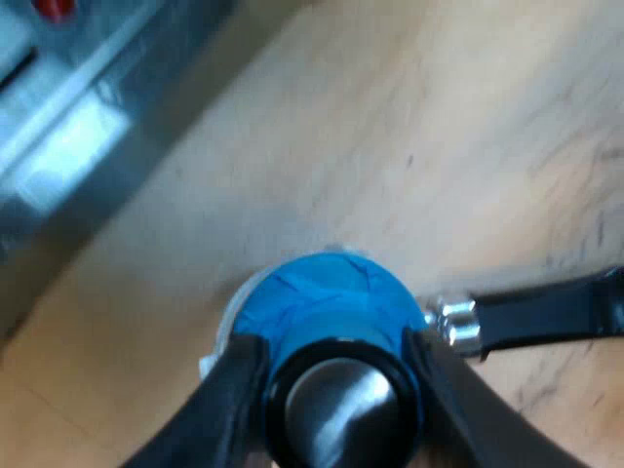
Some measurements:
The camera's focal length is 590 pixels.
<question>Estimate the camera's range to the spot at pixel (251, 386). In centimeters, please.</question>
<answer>9.5 cm</answer>
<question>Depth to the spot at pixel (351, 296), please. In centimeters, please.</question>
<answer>12.9 cm</answer>
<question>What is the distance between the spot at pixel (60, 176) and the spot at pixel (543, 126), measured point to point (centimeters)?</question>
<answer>18.2 cm</answer>
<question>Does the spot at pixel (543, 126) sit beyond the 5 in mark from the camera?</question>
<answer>yep</answer>
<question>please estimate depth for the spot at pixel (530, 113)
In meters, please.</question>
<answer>0.240 m</answer>
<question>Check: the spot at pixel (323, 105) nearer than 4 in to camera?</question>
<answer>nope</answer>
